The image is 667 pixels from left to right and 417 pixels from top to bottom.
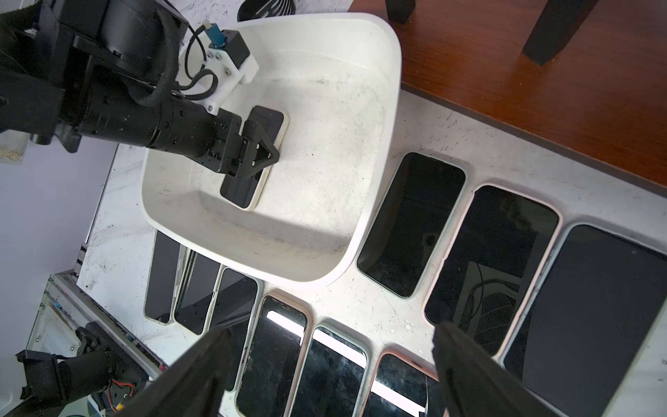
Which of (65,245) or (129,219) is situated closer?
(129,219)

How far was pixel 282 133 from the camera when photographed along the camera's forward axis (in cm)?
35.5

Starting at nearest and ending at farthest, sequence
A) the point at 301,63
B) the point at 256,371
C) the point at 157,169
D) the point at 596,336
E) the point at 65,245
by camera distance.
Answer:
the point at 596,336 < the point at 256,371 < the point at 301,63 < the point at 157,169 < the point at 65,245

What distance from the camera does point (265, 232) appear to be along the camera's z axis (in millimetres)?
343

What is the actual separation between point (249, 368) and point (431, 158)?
13.50 inches

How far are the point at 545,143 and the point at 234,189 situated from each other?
389mm

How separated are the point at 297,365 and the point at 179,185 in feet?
1.079

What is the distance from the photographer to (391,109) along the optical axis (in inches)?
8.58

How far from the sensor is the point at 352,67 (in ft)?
1.011

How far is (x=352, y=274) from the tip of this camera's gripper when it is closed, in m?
0.199

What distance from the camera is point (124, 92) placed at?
0.198m

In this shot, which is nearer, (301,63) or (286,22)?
(286,22)

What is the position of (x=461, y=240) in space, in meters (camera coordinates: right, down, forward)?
(0.139, 0.036, 0.246)

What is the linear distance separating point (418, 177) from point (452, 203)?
1.75 inches

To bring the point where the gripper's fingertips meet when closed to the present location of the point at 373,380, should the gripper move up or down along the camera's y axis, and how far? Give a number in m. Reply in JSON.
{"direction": "down", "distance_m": 0.131}

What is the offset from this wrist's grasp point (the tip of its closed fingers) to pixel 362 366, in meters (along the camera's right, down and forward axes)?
(0.036, 0.119, 0.167)

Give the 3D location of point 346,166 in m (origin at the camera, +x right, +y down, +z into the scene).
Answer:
(0.022, -0.047, 0.311)

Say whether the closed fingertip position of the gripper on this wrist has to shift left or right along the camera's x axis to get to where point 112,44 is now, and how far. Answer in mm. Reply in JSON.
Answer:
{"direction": "left", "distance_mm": 161}

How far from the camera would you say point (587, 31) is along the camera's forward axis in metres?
0.223

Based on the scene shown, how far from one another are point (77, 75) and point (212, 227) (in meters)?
0.217

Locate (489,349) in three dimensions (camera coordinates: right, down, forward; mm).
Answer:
(155, 131, 227)

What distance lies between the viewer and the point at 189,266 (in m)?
0.386

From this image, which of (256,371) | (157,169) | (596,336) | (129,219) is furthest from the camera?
(129,219)

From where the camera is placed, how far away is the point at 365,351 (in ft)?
0.866

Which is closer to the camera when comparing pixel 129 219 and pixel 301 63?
pixel 301 63

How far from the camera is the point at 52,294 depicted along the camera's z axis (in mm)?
549

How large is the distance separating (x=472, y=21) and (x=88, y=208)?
85.0 centimetres
